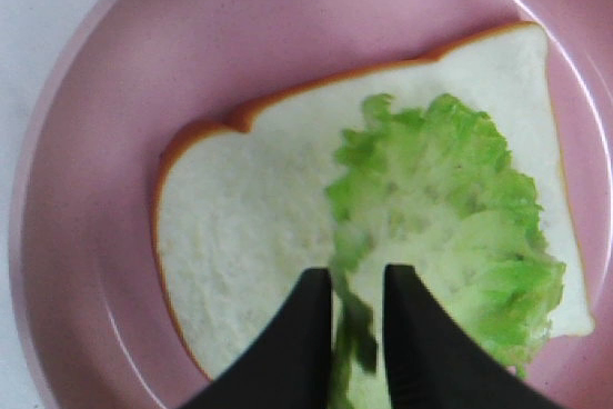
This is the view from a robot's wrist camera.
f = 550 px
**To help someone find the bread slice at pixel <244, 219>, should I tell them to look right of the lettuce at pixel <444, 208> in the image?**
No

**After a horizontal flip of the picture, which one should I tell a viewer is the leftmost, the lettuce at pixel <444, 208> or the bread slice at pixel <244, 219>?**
The lettuce

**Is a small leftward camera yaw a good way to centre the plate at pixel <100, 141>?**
Yes

